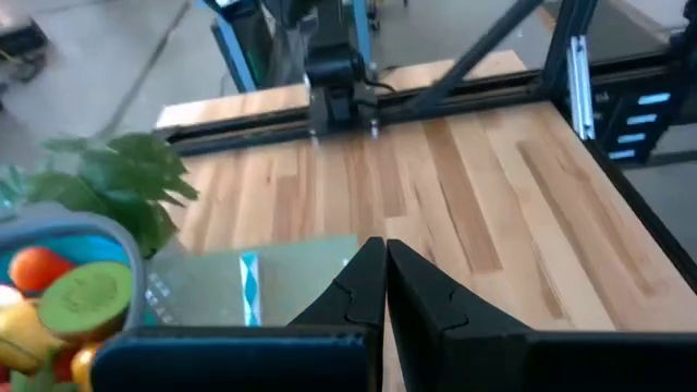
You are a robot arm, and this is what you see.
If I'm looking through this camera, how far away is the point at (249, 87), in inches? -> About 66.1 inches.
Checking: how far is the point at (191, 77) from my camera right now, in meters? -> Maybe 2.708 meters.
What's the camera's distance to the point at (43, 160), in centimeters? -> Roughly 33.5 centimeters from the viewpoint.
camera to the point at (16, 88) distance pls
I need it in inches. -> That's 121.7 inches.
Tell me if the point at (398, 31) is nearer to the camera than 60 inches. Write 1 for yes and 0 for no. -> 0
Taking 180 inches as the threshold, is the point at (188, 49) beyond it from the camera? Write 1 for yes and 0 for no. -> 0
